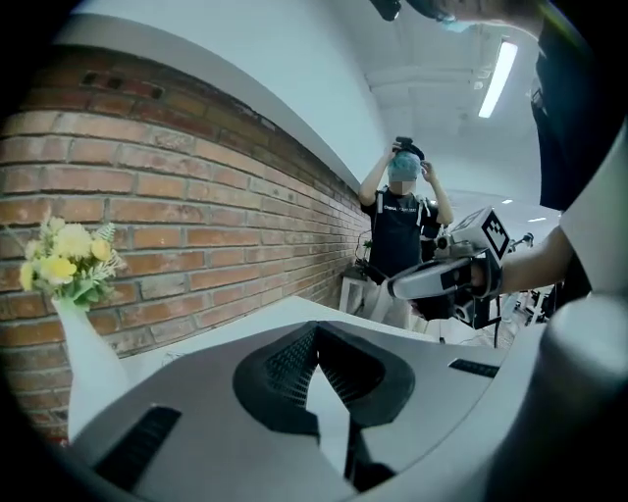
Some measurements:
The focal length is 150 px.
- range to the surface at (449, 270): 130 millimetres
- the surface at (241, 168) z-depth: 384 millimetres
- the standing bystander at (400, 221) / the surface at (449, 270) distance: 739 millimetres
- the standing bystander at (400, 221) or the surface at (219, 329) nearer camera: the surface at (219, 329)
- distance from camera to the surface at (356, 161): 825 millimetres
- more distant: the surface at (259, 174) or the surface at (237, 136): the surface at (259, 174)
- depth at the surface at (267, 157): 452 millimetres
